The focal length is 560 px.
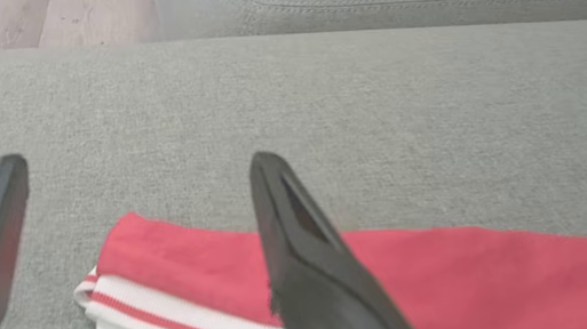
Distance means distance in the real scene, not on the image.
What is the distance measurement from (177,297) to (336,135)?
0.133 m

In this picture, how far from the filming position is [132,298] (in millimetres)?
184

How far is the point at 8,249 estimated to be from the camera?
80 millimetres

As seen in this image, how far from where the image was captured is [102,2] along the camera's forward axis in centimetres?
132.6

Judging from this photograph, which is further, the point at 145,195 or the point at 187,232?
the point at 145,195

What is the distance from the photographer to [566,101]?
33.6cm

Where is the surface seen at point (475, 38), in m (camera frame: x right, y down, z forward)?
(0.119, -0.087, 0.419)

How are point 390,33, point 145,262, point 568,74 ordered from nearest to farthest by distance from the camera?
point 145,262, point 568,74, point 390,33

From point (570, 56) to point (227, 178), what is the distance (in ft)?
0.837

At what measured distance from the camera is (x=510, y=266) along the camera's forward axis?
0.209 metres

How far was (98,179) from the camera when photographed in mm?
245

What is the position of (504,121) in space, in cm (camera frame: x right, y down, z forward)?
(10.1, -2.2, 31.2)

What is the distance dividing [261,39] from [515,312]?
10.31 inches

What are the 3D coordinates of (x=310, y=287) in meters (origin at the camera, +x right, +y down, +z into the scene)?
(0.002, 0.017, 0.083)

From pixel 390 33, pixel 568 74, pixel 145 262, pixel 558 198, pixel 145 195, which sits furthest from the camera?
pixel 390 33

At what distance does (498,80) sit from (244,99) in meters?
0.145

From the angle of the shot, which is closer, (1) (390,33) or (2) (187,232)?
(2) (187,232)

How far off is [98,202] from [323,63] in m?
0.185

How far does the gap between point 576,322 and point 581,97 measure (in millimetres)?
181

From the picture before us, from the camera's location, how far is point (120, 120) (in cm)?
28.7

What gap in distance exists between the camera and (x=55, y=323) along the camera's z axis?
0.604 feet

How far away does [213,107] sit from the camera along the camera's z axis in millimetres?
304

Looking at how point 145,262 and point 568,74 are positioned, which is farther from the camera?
point 568,74
